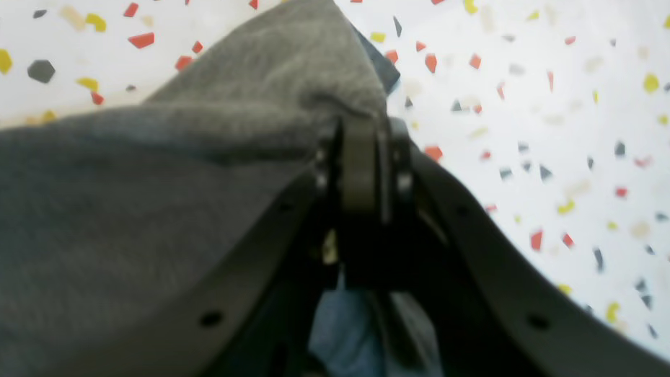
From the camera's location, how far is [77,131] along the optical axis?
199 mm

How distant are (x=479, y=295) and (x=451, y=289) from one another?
1.3 centimetres

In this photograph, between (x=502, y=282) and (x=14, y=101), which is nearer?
(x=502, y=282)

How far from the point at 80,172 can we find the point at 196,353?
0.607 feet

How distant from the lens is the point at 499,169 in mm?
228

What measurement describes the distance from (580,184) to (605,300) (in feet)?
0.234

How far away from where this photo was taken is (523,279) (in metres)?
0.064

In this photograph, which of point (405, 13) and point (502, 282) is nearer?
point (502, 282)

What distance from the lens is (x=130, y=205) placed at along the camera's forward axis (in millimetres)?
204

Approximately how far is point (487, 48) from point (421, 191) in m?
0.177

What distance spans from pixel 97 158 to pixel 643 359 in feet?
0.725

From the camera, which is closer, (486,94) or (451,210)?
(451,210)

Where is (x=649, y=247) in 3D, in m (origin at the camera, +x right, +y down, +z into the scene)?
(0.192, 0.036, 0.224)

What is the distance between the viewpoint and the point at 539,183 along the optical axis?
22.7 centimetres

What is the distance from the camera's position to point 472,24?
0.229 metres

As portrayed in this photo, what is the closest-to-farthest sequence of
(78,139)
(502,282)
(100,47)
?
(502,282) < (78,139) < (100,47)

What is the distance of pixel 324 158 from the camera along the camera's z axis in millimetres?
100

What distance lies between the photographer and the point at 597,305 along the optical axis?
0.737ft

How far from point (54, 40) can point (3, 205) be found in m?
0.098

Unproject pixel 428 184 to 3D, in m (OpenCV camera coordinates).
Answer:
(0.022, -0.001, 0.091)

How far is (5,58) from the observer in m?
0.240

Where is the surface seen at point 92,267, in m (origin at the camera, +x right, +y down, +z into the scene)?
(-0.117, 0.038, 0.206)

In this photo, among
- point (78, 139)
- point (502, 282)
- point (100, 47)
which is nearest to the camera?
point (502, 282)
